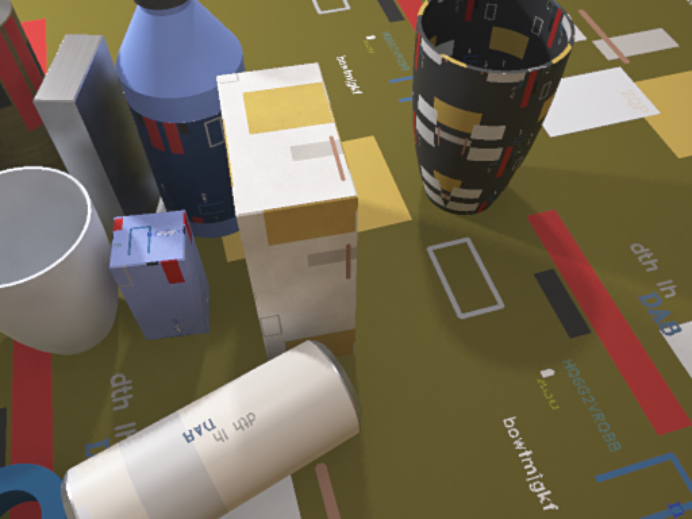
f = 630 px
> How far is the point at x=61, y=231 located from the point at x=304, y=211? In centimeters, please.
18.2 cm
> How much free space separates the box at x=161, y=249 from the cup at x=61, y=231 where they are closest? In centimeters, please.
0.5 cm
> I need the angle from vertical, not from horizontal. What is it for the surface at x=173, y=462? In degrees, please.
80°
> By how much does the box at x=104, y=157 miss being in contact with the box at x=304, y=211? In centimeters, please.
6.8 cm
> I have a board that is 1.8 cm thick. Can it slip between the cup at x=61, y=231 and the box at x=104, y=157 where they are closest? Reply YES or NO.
NO
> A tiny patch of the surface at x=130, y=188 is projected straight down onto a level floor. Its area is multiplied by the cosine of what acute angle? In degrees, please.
90°
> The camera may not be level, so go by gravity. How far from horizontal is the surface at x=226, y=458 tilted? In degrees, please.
32°
